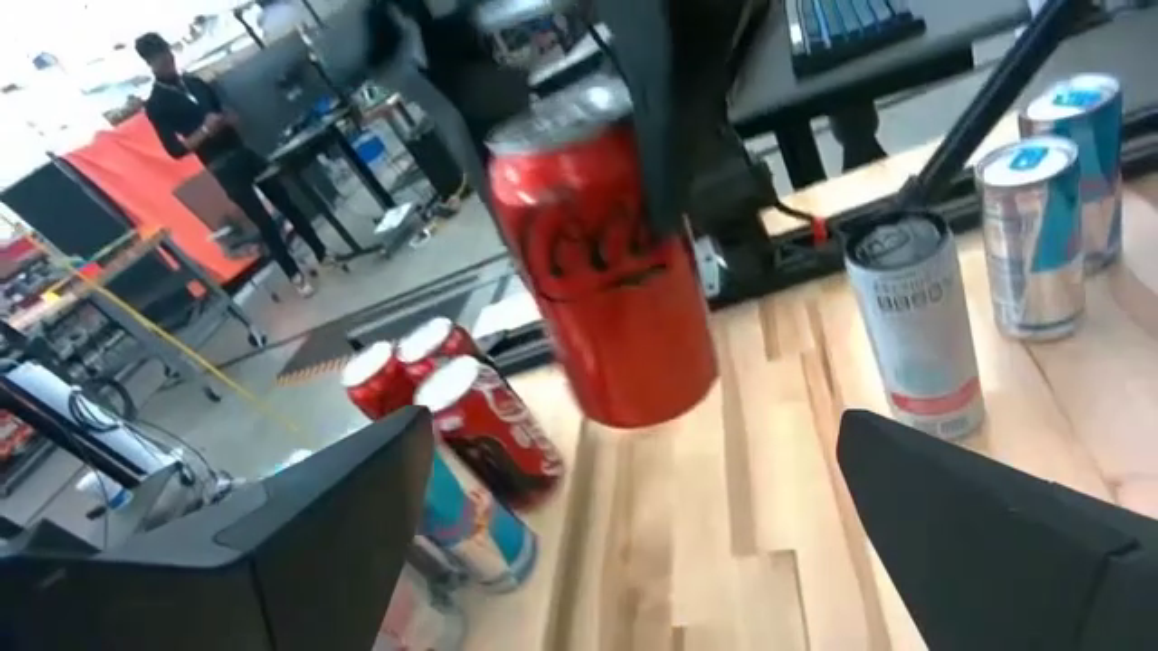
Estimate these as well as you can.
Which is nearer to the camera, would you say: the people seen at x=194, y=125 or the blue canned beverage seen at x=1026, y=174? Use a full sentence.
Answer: Looking at the people seen at x=194, y=125 and the blue canned beverage seen at x=1026, y=174, the camera sits closer to the blue canned beverage.
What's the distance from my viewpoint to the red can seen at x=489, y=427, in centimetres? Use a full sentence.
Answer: The red can seen at x=489, y=427 appears at a camera distance of 42.0 centimetres.
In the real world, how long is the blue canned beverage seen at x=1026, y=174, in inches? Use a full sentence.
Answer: Along its longest axis, the blue canned beverage seen at x=1026, y=174 measures 5.5 inches.
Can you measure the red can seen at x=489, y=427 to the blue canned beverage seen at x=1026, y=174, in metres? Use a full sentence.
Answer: The Euclidean distance from the red can seen at x=489, y=427 to the blue canned beverage seen at x=1026, y=174 measures 0.381 metres.
